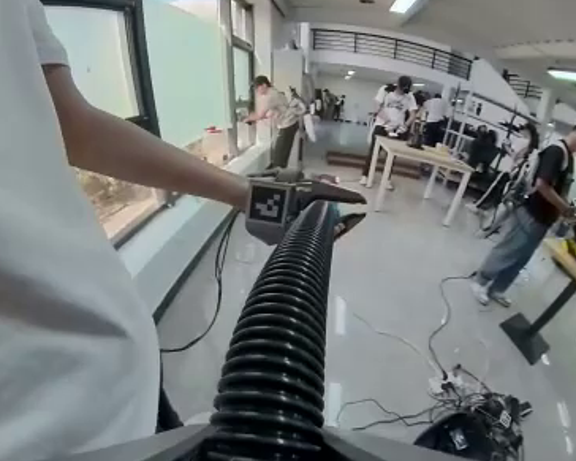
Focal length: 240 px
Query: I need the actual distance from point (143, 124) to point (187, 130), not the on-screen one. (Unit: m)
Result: 0.68 m.
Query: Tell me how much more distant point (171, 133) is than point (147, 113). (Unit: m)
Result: 0.43 m.
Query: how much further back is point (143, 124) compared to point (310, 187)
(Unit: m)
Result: 1.13 m.
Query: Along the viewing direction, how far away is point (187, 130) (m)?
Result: 2.15 m.
